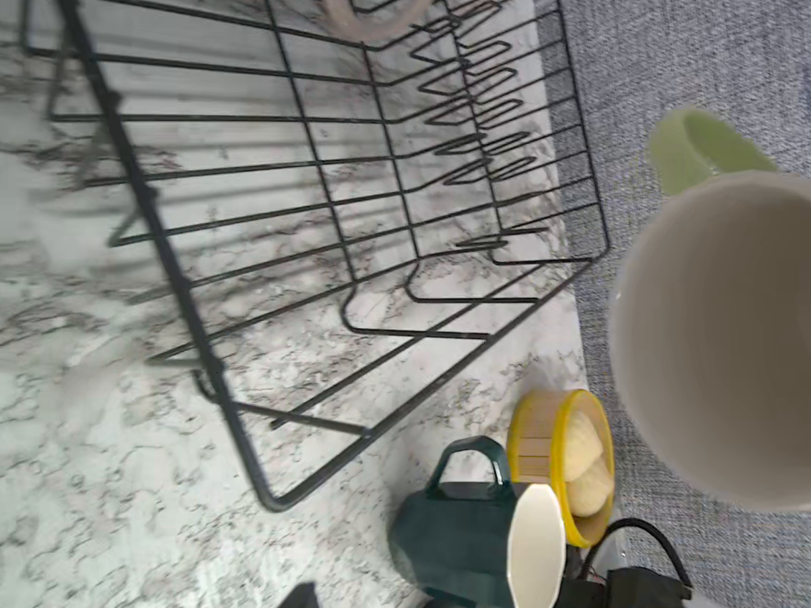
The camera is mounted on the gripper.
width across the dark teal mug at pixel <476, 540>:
0.12 metres
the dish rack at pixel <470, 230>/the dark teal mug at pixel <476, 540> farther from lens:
the dish rack
